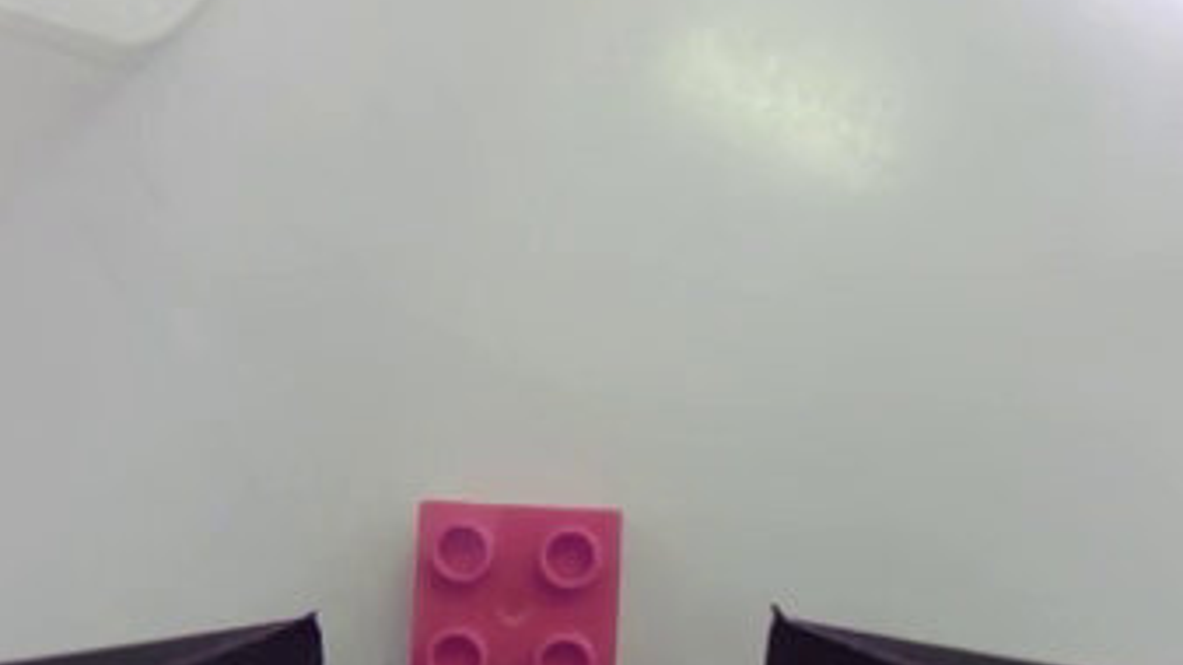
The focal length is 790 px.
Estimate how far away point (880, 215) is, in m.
0.146
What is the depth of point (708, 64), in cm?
15.3
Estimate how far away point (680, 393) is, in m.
0.141
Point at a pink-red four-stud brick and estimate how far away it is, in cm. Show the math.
Pixel: (519, 603)
Edge pixels: (411, 602), (617, 612)
Apparent size = sqrt((617 - 411)**2 + (612 - 602)**2) = 206 px
Physical size ~ 3.2 cm
Distance from the camera = focal length * physical size / apparent size = 790 * 3.2 / 206 = 12.3 cm
